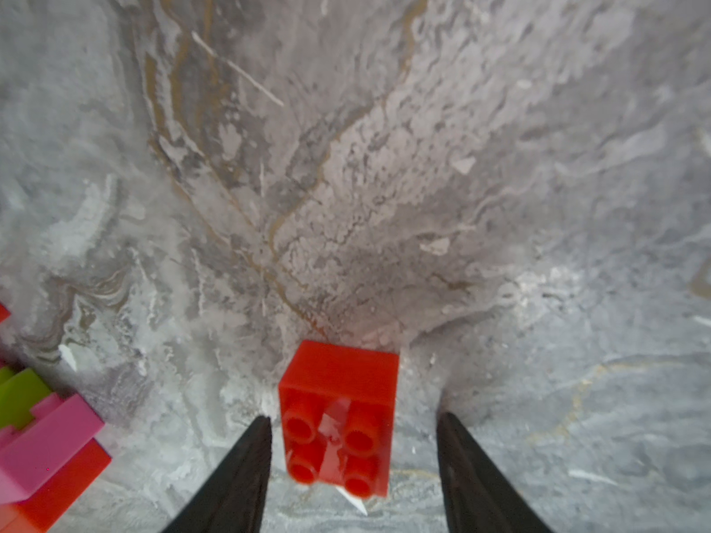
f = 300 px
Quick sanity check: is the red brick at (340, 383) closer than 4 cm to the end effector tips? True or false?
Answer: true
